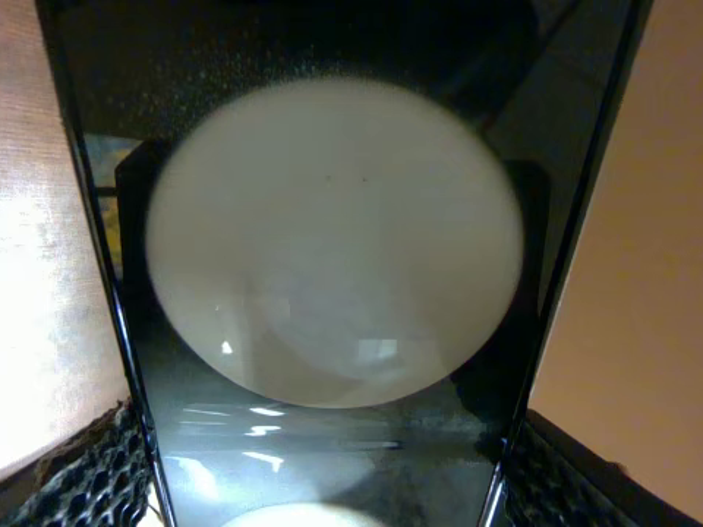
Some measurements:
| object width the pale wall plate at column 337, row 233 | 5.7 cm. |
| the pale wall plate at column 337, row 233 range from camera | 7.3 cm. |
